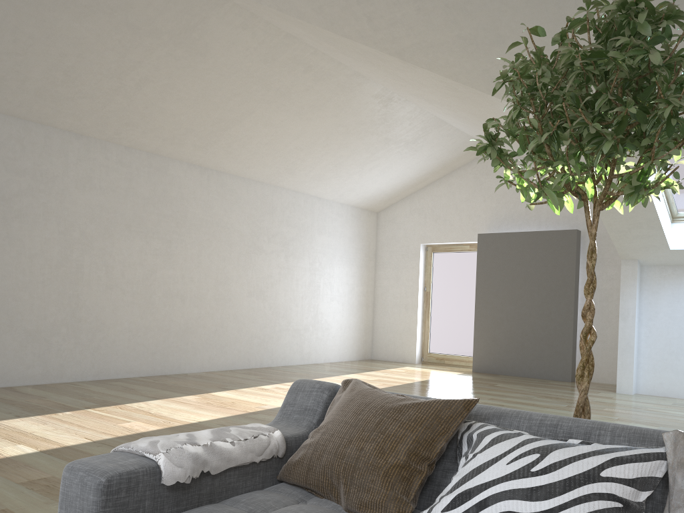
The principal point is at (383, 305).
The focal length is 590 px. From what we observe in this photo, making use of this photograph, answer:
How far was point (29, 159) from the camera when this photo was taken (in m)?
6.20

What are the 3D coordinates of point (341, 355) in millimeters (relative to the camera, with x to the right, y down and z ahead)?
(-730, 882, 10454)

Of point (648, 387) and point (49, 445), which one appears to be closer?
point (49, 445)

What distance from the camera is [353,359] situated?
10723mm

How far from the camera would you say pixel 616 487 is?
130 centimetres

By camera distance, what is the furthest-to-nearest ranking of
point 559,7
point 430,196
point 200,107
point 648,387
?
point 430,196 > point 648,387 > point 200,107 > point 559,7

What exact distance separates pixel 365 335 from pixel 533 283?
339cm

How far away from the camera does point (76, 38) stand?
5306 mm

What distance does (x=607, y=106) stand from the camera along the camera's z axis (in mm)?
1776

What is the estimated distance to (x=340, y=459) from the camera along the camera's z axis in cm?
166

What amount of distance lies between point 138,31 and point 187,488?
515cm

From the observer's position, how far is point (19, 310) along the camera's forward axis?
20.2ft

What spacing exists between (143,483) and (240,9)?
5.16 m

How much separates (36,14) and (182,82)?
1.51 metres

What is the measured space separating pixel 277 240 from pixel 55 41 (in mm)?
4270

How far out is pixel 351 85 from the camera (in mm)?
7072

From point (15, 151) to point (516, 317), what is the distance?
6840 millimetres

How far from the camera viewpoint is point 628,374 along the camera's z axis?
7.55 metres

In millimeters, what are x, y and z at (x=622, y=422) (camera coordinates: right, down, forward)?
(2221, 1082, 5490)

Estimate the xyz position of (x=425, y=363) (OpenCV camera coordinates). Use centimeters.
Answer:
(76, 104, 1073)

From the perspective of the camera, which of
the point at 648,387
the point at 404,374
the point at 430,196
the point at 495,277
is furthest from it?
the point at 430,196

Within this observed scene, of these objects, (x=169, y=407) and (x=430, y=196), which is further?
(x=430, y=196)

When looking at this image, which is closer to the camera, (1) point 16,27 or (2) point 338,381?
(1) point 16,27
